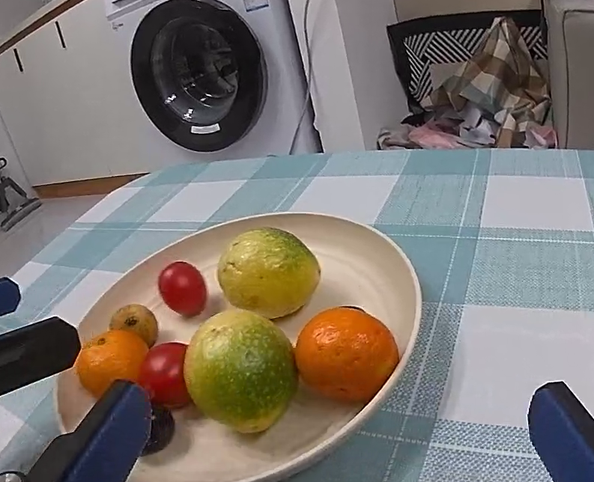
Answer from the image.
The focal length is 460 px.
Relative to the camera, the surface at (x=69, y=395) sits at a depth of 21 centimeters.
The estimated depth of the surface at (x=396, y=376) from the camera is 16 centimeters.
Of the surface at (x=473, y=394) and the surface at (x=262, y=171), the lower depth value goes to the surface at (x=473, y=394).
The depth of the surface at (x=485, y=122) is 129 centimeters.
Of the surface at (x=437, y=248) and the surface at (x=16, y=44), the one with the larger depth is the surface at (x=16, y=44).
